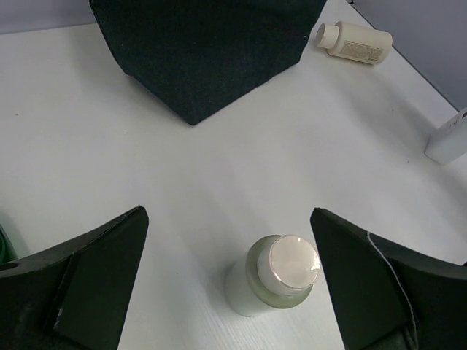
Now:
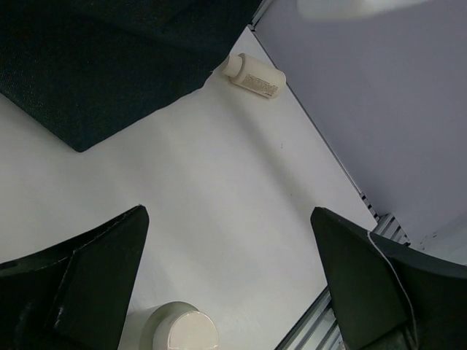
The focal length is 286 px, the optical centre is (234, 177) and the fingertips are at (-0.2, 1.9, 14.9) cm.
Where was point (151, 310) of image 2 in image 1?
[251, 249]
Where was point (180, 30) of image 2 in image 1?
out of view
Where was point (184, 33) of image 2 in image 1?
out of view
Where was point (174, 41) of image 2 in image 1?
[263, 1]
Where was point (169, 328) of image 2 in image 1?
[268, 253]
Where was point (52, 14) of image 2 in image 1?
[165, 1]
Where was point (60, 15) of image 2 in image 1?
[171, 0]
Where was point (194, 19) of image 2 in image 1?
out of view
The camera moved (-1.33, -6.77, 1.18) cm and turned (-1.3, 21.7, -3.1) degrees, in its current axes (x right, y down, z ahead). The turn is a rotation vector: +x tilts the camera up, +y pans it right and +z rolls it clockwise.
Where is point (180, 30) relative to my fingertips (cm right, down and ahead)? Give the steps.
Same point in image 1: out of view, so can't triangulate
Depth ≈ 30.5 cm
Right of the camera ≈ -5.8 cm
Down from the camera ≈ -15.9 cm
Offset = (right, down, depth) - fingertips = (-5.8, -15.9, 30.5) - (-0.2, 1.9, 14.9) = (-5.6, -17.8, 15.6) cm
Is that point where the fingertips would close? no
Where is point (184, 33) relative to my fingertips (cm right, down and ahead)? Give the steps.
Same point in image 1: out of view, so can't triangulate
Depth ≈ 31.3 cm
Right of the camera ≈ -5.6 cm
Down from the camera ≈ -16.0 cm
Offset = (right, down, depth) - fingertips = (-5.6, -16.0, 31.3) - (-0.2, 1.9, 14.9) = (-5.4, -17.9, 16.4) cm
Is that point where the fingertips would close? no
